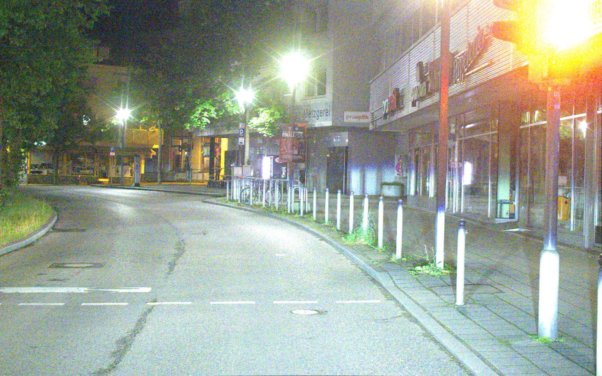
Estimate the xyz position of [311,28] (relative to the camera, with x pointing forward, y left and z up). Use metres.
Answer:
(50.32, -0.59, 7.24)

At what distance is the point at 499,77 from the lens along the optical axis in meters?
20.5

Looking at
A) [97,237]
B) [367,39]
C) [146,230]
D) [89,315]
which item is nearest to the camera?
[89,315]

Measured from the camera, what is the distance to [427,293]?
1267cm

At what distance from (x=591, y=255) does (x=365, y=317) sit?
8.08 meters

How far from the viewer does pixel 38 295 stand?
12876 millimetres

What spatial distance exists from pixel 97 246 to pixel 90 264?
11.5 ft

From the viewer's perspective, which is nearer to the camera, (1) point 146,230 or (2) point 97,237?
(2) point 97,237

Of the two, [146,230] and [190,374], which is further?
[146,230]

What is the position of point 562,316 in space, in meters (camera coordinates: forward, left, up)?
(10.55, -2.59, -1.29)

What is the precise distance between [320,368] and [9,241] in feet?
40.7

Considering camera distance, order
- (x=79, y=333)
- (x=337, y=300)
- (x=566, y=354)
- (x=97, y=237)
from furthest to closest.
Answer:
(x=97, y=237) > (x=337, y=300) > (x=79, y=333) > (x=566, y=354)

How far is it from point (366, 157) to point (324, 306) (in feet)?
131

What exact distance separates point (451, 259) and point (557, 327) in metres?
7.73

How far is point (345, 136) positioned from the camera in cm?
5234

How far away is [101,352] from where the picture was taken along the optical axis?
8914 mm

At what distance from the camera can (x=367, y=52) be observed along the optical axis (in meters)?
51.0

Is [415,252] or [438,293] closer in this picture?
[438,293]

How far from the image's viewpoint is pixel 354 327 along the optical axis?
1033cm

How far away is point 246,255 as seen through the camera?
18.3 meters

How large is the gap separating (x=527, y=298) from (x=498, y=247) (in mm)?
7659

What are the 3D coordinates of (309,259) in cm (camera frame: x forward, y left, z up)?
(1768, -18, -123)

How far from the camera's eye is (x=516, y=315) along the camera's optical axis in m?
10.7
